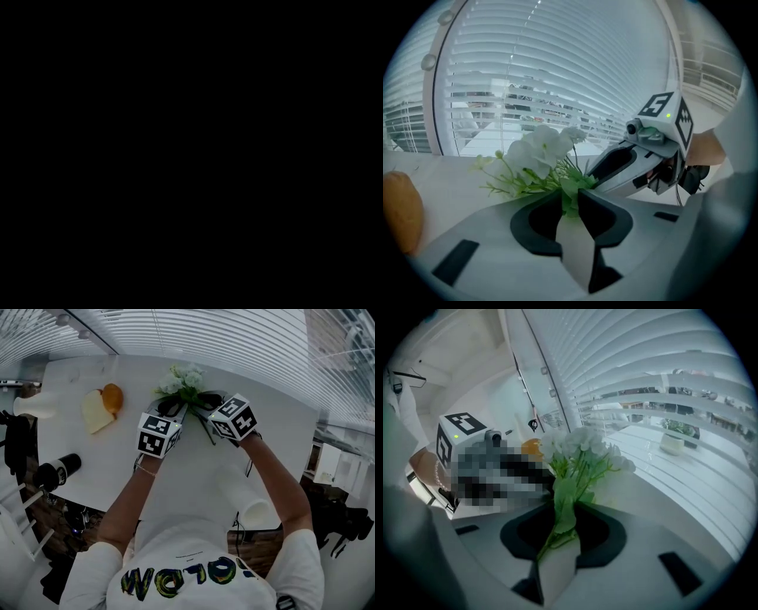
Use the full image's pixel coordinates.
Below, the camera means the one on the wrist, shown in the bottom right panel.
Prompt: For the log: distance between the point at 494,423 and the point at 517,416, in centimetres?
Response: It's about 61.1 centimetres.

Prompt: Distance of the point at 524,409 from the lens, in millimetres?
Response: Roughly 1757 millimetres.

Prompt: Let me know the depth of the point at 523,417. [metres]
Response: 1.830 metres from the camera.

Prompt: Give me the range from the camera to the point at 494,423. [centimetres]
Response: The point at 494,423 sits about 163.9 centimetres away.

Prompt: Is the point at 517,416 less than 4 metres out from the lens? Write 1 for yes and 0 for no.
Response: 1

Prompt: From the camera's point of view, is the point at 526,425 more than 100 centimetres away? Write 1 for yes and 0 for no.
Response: 1

